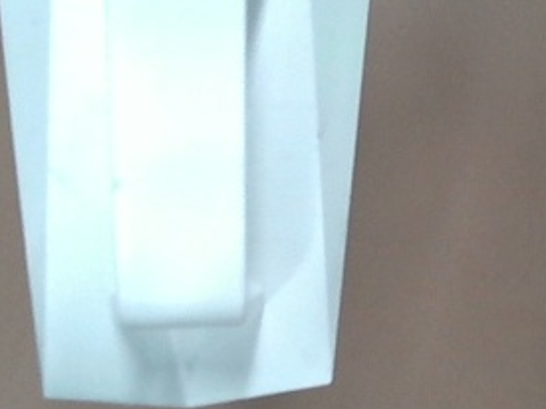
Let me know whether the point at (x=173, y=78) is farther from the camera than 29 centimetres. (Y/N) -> N.
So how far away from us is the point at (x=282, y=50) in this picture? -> 16.6 centimetres.
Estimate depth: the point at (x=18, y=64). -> 17.6 centimetres.
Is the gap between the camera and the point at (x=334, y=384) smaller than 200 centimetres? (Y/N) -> Y.
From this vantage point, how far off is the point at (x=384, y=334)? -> 63.3 centimetres.
